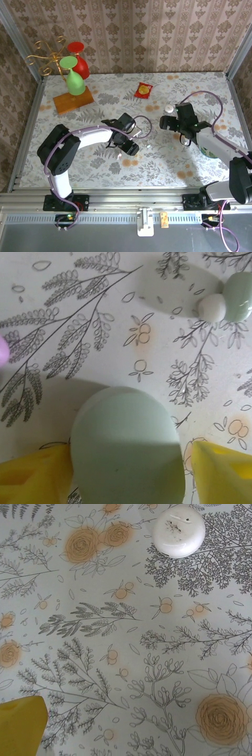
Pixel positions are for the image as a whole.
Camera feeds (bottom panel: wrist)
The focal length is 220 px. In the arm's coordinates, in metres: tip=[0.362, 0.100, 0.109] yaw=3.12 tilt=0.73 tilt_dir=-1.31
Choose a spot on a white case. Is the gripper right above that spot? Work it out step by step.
White case: pixel (180, 524)
Where the gripper would land: (179, 692)
Offset right in the picture ~ 0.010 m
Offset up in the picture ~ 0.144 m
Picture right, in the arm's axes = (cos(yaw), sin(yaw)) = (cos(3.12), sin(3.12)) = (-1.000, 0.022)
Picture up, in the arm's axes = (-sin(yaw), cos(yaw)) = (-0.022, -1.000)
Move = offset right * picture right + offset up * picture up = 0.010 * (-1.000, 0.022) + 0.144 * (-0.022, -1.000) = (-0.013, -0.144) m
Goal = tip + move = (0.362, 0.100) + (-0.013, -0.144) = (0.349, -0.044) m
Length of the move = sqrt((-0.013)**2 + (-0.144)**2) = 0.145 m
Lined up (within 0.02 m)? 0.145 >= 0.02, so no
